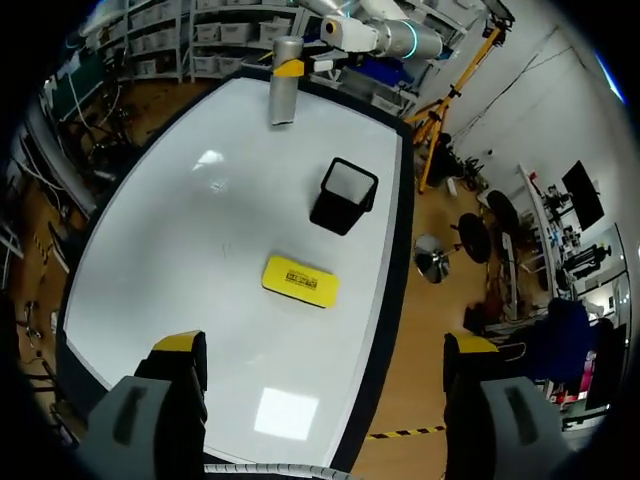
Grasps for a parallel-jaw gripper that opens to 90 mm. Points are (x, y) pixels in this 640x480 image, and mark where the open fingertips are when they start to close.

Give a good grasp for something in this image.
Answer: [[292, 306], [306, 264]]

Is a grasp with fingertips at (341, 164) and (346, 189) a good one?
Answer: Yes

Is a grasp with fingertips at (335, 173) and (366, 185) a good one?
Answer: No

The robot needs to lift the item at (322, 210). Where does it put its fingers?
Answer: [[318, 184], [368, 213]]

